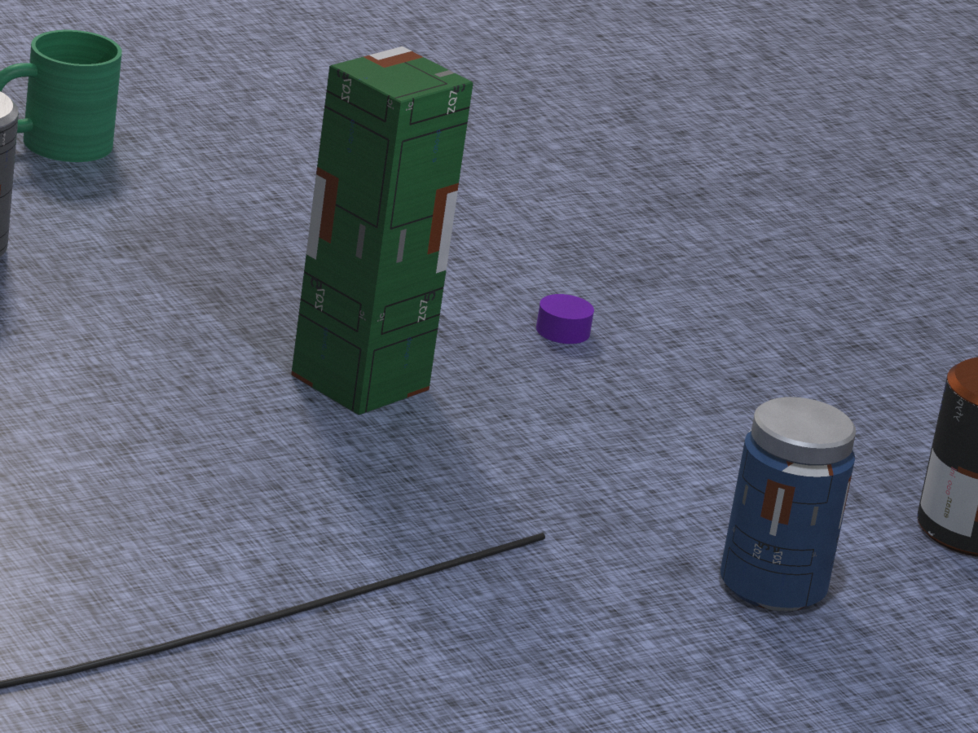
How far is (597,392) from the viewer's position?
2.47 metres

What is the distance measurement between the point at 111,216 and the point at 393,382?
12.29 inches

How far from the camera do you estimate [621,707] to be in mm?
2123

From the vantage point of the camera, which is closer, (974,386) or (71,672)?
(71,672)

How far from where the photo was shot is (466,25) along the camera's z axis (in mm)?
3021

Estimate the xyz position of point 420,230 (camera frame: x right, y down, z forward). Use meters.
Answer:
(-0.044, -0.087, 2.361)

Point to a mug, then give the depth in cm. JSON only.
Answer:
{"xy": [69, 94], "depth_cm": 265.8}

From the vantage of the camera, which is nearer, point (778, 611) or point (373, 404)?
point (778, 611)

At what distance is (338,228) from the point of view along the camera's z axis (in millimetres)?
2363

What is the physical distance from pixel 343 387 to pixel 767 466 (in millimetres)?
331

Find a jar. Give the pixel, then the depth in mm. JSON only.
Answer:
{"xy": [789, 503], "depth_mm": 2204}

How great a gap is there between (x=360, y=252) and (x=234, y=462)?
15.9cm

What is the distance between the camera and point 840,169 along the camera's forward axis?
286.0cm

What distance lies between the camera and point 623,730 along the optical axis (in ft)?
6.89

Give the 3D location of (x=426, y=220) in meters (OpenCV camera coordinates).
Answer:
(-0.040, -0.094, 2.362)

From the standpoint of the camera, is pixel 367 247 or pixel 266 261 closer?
pixel 367 247

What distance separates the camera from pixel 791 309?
2626 mm

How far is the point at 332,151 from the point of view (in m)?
2.35

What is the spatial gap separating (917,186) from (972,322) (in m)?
0.23
